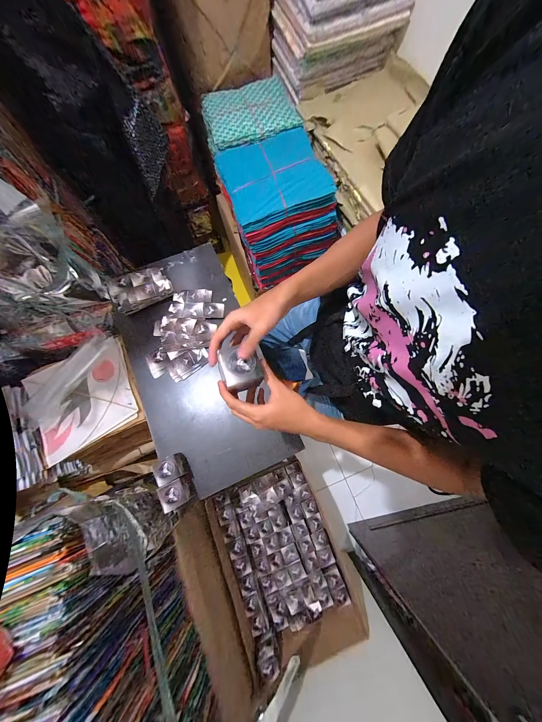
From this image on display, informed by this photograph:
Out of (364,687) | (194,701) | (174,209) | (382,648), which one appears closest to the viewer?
(194,701)

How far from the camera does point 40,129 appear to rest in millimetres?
749

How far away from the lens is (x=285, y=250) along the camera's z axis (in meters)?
0.990

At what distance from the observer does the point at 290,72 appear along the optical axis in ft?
3.200

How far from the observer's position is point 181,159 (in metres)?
1.111

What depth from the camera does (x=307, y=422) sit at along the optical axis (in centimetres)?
36.4

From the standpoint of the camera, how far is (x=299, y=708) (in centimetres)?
65.2

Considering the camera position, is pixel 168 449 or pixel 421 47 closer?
pixel 168 449

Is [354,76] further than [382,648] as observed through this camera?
Yes

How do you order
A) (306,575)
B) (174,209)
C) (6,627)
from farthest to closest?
1. (174,209)
2. (306,575)
3. (6,627)

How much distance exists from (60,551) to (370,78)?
177.3 centimetres

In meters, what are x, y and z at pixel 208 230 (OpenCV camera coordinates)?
(-0.401, -0.836, 1.507)

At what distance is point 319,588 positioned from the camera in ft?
2.944

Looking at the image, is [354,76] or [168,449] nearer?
[168,449]

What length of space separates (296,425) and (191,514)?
0.712 metres

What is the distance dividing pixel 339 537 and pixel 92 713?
1152 millimetres

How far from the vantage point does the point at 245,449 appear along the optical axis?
68.6 centimetres

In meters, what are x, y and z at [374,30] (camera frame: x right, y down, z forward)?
(0.383, -1.227, 0.872)

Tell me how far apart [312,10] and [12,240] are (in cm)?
117.9

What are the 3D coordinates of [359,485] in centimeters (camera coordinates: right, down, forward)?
(49.6, 70.3, 132.3)

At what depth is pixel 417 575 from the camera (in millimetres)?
1056

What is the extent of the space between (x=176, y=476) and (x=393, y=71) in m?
1.674

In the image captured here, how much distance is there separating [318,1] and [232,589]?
198.9 centimetres
